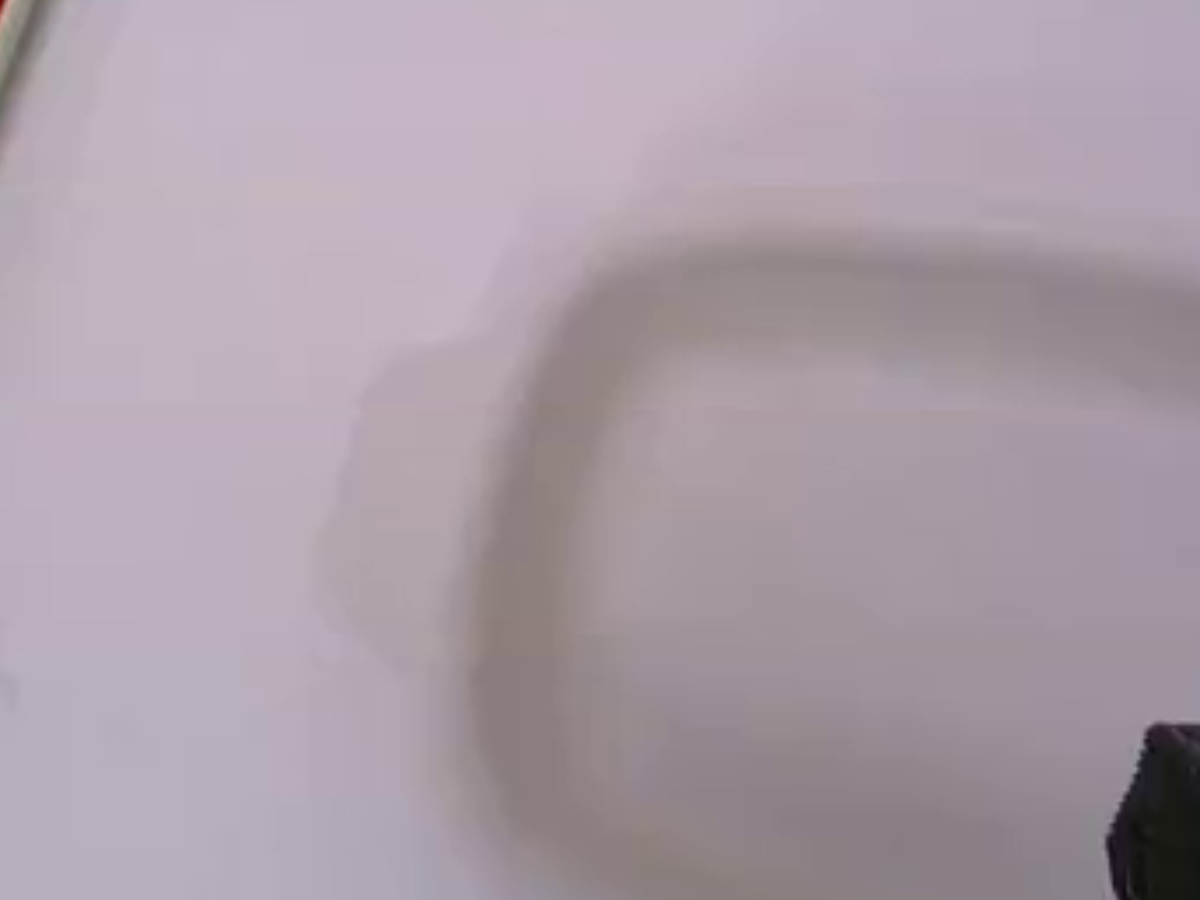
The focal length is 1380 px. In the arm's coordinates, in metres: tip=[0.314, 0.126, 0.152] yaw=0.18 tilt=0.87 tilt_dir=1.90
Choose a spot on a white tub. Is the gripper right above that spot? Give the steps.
White tub: at (949, 579)
Going straight down, the gripper lands at: (650, 868)
Error right in the picture ≈ 0.062 m
Error up in the picture ≈ 0.053 m
Picture right, in the arm's axes = (cos(yaw), sin(yaw)) = (cos(0.18), sin(0.18)) = (0.984, 0.179)
Picture up, in the arm's axes = (-sin(yaw), cos(yaw)) = (-0.179, 0.984)
Move = error right · picture right + error up · picture up = 0.062 · (0.984, 0.179) + 0.053 · (-0.179, 0.984) = (0.052, 0.063) m
New position = tip + move = (0.314, 0.126) + (0.052, 0.063) = (0.366, 0.189) m
Distance to move = √(0.052² + 0.063²) = 0.082 m
Lined up (within 0.02 m)? 0.082 ≥ 0.02, so no
